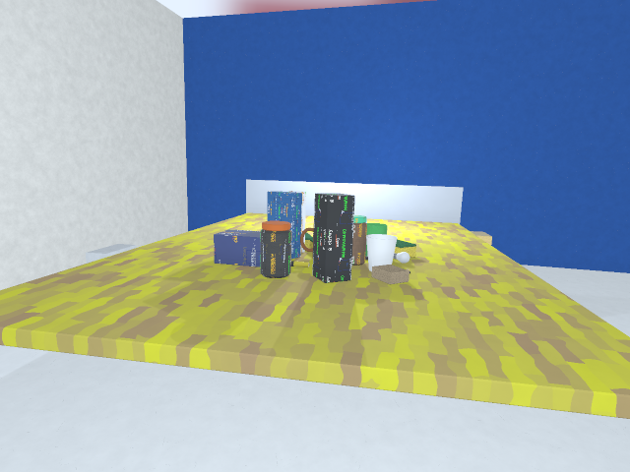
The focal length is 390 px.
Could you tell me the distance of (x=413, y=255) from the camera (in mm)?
1144

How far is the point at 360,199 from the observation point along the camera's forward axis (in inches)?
80.12

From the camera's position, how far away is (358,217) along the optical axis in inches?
39.42

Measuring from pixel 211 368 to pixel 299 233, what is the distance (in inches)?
23.55

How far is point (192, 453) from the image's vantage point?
118.9 centimetres

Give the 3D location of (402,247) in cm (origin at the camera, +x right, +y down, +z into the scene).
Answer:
(25.2, 3.3, 111.6)

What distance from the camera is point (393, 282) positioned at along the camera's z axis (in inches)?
34.01

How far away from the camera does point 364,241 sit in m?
1.019

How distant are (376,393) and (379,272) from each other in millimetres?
854

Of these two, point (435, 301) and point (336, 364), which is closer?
point (336, 364)

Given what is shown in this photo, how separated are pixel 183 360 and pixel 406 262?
684 millimetres

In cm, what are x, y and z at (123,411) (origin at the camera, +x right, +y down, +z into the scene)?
(-68.5, 62.9, 138.2)

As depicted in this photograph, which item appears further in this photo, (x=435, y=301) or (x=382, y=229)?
(x=382, y=229)

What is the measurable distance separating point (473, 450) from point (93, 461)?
117.3 cm

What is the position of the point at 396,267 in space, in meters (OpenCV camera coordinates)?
(0.190, 0.075, 0.904)

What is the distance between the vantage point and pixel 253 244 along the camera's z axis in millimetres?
971

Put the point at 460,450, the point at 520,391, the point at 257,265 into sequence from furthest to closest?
the point at 460,450, the point at 257,265, the point at 520,391

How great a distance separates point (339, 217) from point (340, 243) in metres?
0.057

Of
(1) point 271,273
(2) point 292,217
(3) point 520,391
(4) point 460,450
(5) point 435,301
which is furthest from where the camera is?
(4) point 460,450

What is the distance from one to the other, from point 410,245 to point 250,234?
46.8 centimetres

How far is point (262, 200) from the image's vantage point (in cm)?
212.3

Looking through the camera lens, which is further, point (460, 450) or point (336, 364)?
point (460, 450)

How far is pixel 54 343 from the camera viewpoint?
568 millimetres
